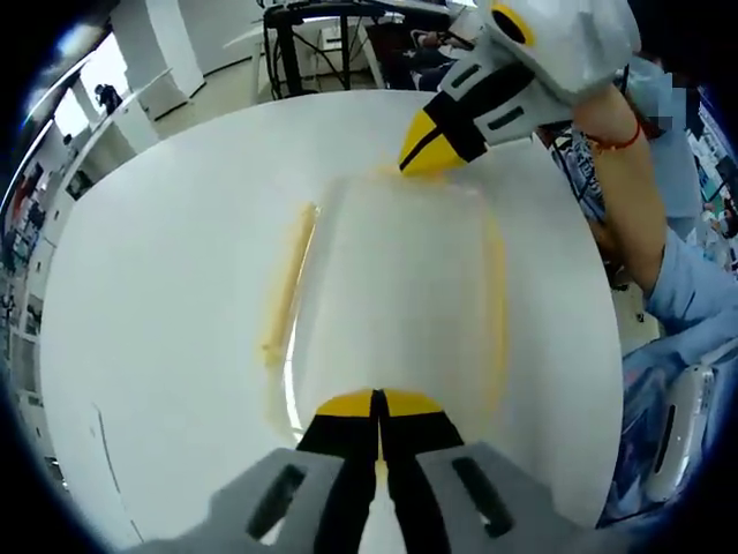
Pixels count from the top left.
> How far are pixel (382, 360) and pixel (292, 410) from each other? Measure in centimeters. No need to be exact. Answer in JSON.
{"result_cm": 7}
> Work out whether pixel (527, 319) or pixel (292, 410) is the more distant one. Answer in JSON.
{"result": "pixel (527, 319)"}
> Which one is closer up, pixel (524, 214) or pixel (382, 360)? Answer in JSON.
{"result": "pixel (382, 360)"}
